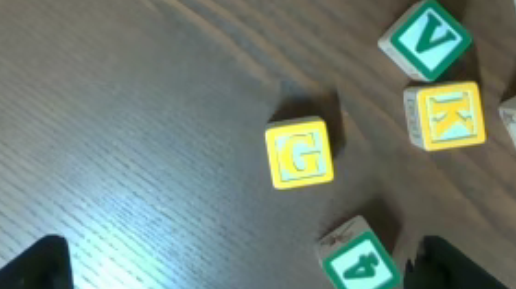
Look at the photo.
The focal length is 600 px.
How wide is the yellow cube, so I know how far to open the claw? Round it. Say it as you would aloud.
three centimetres
